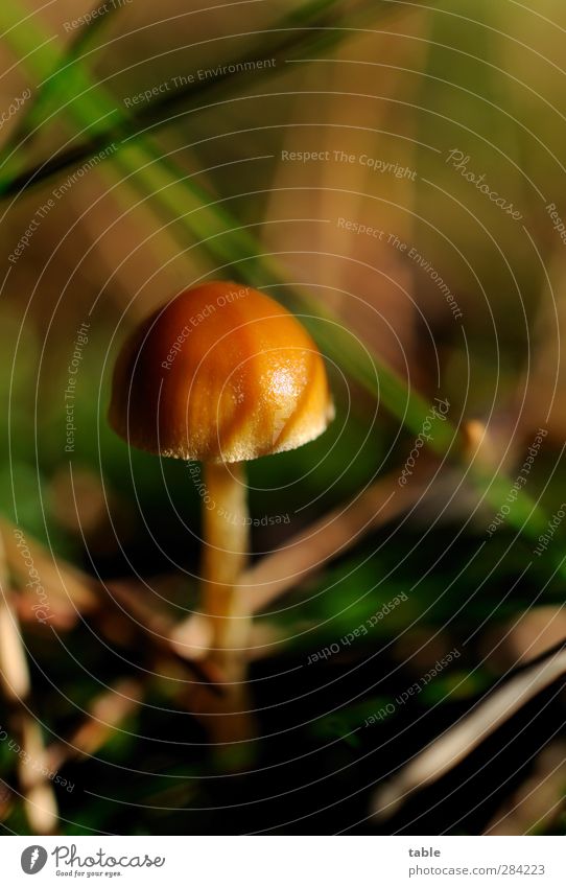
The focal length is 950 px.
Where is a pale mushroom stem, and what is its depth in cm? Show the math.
Location: (226, 564)
Edge pixels: (223, 464), (230, 679)
Size in the image = sqrt((230 - 223)^2 + (679 - 464)^2) = 215 px
True size ≈ 1.8 cm
Depth = focal length * true size / size in the image = 950 * 1.8 / 215 = 8.0 cm
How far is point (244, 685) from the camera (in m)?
0.08
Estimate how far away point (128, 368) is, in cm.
6.9
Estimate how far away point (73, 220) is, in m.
0.09
